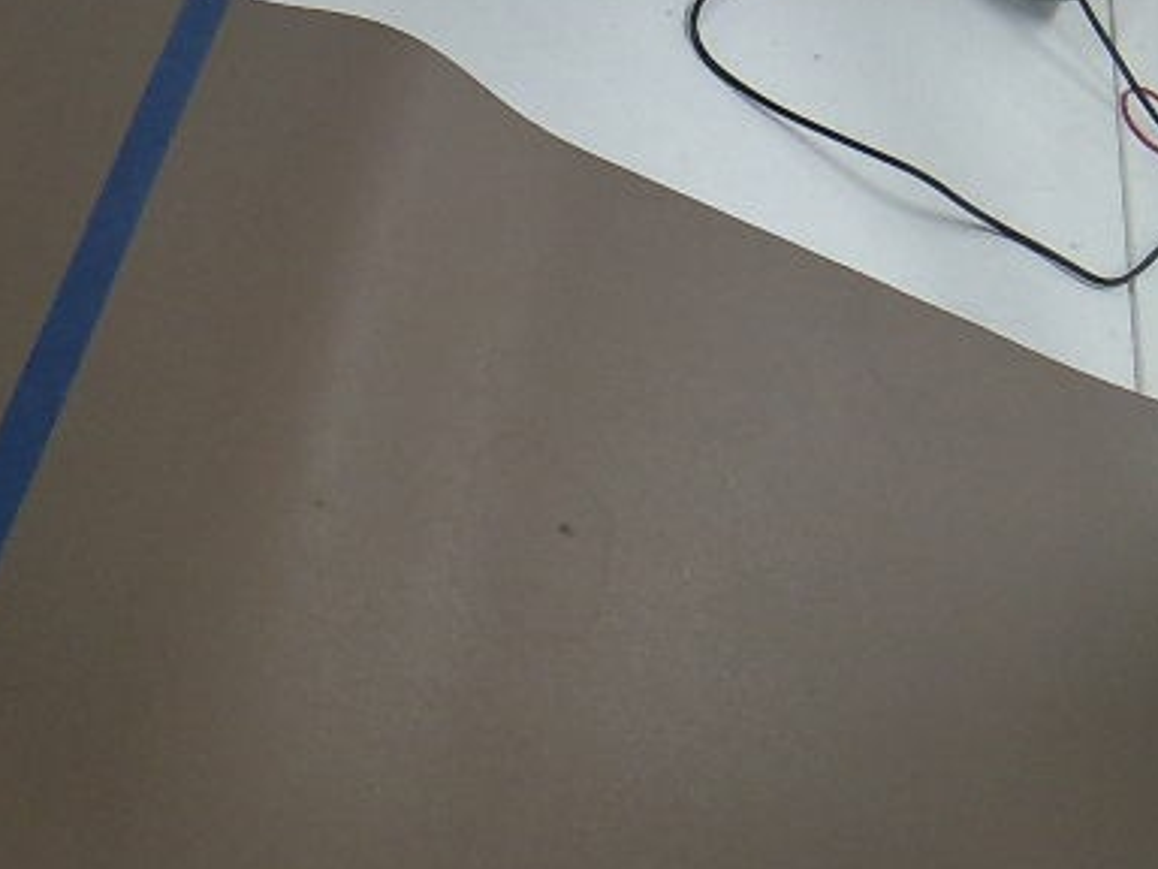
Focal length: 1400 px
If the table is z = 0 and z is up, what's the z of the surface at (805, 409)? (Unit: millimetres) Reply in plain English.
The surface at (805, 409) is 0 millimetres above the table.

